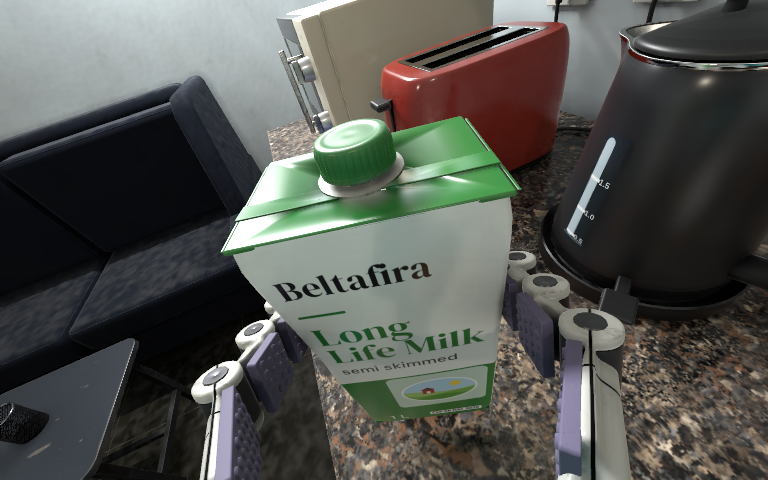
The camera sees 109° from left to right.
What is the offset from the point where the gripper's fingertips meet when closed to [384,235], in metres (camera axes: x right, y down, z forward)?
(-0.007, -0.025, -0.066)

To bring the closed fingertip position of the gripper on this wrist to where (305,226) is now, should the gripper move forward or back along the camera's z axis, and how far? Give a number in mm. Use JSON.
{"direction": "back", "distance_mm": 64}

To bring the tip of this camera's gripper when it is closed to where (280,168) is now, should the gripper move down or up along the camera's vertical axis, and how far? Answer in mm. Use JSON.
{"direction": "up", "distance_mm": 55}

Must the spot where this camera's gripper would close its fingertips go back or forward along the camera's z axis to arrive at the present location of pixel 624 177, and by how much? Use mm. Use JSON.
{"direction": "forward", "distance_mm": 75}

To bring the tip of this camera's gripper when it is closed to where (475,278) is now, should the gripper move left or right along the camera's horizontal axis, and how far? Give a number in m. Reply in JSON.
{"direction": "right", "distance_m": 0.025}

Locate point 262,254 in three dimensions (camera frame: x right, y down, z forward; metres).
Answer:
(-0.037, 0.004, 0.084)

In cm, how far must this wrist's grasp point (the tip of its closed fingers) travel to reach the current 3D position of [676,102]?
21.7

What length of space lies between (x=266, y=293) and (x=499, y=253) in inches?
3.13

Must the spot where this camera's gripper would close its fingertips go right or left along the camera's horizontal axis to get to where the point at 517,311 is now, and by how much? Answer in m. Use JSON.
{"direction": "right", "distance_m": 0.042}

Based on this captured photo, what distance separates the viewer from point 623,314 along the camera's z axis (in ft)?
0.777

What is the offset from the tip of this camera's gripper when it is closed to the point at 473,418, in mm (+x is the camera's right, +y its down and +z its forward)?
(71, 132, 95)

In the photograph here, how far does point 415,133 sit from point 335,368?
0.118 m

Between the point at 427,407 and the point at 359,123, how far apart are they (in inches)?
7.24

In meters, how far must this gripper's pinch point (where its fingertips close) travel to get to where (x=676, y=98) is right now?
0.218

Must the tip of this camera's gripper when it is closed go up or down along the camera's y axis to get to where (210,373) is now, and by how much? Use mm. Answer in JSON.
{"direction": "down", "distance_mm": 20}

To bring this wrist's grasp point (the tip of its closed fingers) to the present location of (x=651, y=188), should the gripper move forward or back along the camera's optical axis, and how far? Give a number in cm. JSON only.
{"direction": "forward", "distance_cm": 6.3}

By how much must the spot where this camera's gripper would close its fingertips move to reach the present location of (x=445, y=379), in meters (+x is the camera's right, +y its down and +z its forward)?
(0.027, 0.054, 0.008)

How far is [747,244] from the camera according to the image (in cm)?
21.4

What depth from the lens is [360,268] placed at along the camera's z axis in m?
0.090

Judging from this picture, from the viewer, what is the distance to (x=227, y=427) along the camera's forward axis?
0.072 meters
